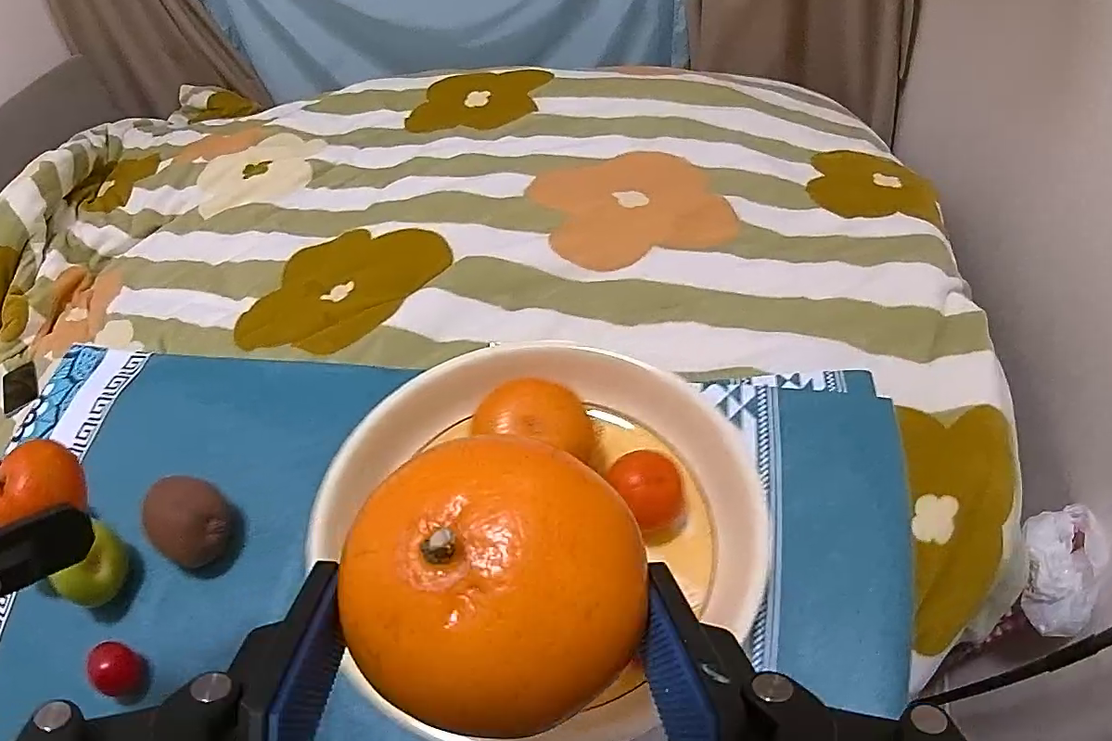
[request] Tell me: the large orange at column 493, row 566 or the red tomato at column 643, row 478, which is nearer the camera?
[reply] The large orange
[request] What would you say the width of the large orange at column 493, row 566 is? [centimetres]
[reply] 6 cm
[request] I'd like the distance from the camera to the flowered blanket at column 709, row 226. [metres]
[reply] 0.66 m
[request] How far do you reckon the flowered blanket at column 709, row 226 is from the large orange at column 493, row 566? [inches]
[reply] 28 in
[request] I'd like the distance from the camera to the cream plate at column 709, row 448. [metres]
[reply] 0.25 m
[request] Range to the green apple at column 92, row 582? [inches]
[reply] 10 in
